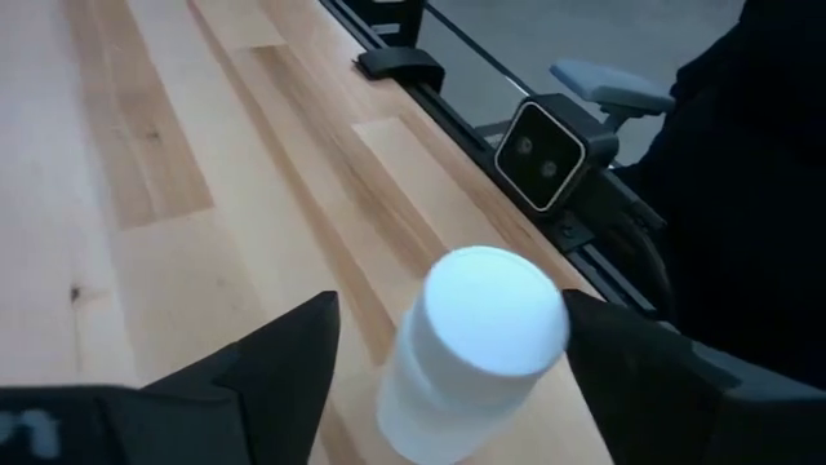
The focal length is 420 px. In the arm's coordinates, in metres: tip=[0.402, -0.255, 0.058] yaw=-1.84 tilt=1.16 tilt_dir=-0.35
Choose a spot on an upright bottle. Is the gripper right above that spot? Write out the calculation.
Upright bottle: pixel (476, 349)
Spot straight below the gripper: (454, 309)
Error right in the image ~ 0.002 m
Error up in the image ~ -0.017 m
Image right, in the arm's axes = (cos(yaw), sin(yaw)) = (cos(-1.84), sin(-1.84)) = (-0.266, -0.964)
Image up, in the arm's axes = (-sin(yaw), cos(yaw)) = (0.964, -0.266)
Move = error right * image right + error up * image up = 0.002 * (-0.266, -0.964) + (-0.017) * (0.964, -0.266) = (-0.017, 0.003) m
Target = tip + move = (0.402, -0.255) + (-0.017, 0.003) = (0.385, -0.252) m
Distance to move = sqrt((-0.017)**2 + 0.003**2) = 0.017 m
Lined up (within 0.02 m)? 0.017 < 0.02, so yes
